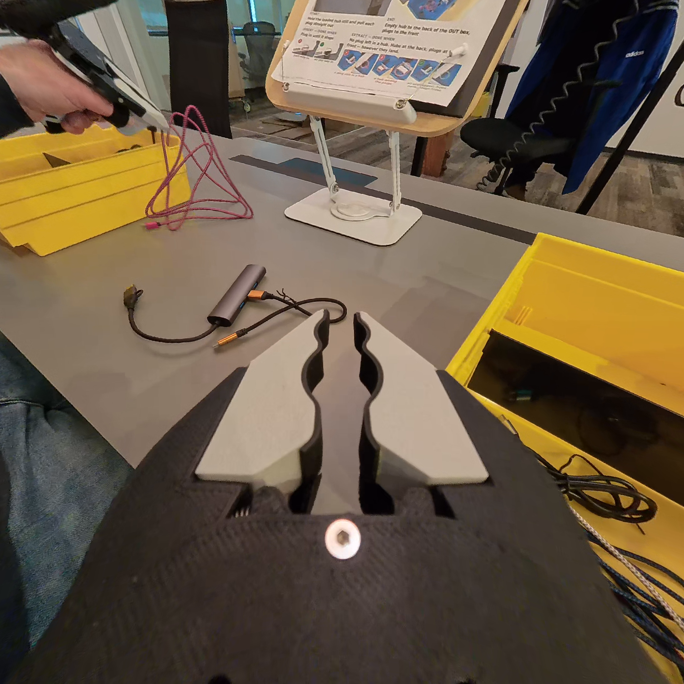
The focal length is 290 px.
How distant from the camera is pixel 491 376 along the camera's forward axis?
0.253 meters

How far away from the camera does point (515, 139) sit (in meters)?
1.500

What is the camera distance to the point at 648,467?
0.212 meters

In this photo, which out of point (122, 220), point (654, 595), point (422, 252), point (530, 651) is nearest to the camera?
point (530, 651)

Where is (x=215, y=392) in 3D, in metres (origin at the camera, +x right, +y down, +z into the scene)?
(-0.038, 0.015, 0.086)

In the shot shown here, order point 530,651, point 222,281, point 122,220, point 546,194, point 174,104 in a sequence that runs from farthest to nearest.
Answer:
point 546,194
point 174,104
point 122,220
point 222,281
point 530,651

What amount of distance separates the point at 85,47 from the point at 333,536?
59.3cm

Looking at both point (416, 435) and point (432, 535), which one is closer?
point (432, 535)

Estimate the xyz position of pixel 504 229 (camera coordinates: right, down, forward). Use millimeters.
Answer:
(290, -201, 514)

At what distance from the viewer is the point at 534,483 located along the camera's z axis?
6.3 centimetres

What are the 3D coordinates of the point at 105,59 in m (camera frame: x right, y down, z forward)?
(-0.319, -0.382, 0.388)

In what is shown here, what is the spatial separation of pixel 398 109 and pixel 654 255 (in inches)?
18.47

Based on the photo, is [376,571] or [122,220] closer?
[376,571]

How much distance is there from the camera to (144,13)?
12.226 feet

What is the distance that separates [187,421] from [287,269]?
36.8cm

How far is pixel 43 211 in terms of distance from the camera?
398mm

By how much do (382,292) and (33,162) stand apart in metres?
0.652

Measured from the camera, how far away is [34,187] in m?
0.378

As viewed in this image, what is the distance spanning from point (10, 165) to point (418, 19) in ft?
2.205

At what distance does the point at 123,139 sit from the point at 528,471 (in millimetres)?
841

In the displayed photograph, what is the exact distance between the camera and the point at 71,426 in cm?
28.5

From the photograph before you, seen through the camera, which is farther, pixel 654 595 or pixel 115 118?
pixel 115 118

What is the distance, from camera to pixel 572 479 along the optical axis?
0.671 ft
